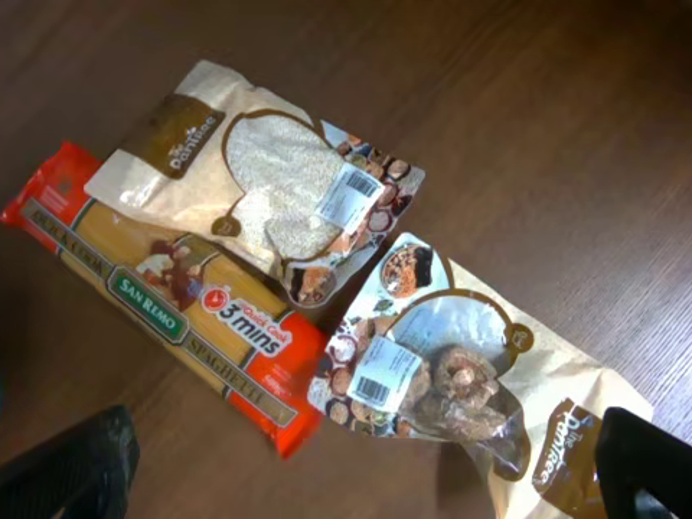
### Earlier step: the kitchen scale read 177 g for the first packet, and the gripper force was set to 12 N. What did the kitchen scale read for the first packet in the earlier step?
The kitchen scale read 177 g for the first packet.

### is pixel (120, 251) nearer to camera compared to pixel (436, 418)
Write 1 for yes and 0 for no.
0

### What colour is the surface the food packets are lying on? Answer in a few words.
Dark brown

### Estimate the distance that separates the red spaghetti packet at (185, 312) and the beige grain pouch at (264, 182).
0.12 m

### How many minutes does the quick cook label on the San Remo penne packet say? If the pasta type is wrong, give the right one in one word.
Spaghetti

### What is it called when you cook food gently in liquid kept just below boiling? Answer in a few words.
Simmering

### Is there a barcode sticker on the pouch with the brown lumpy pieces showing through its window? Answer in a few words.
Yes, there is.

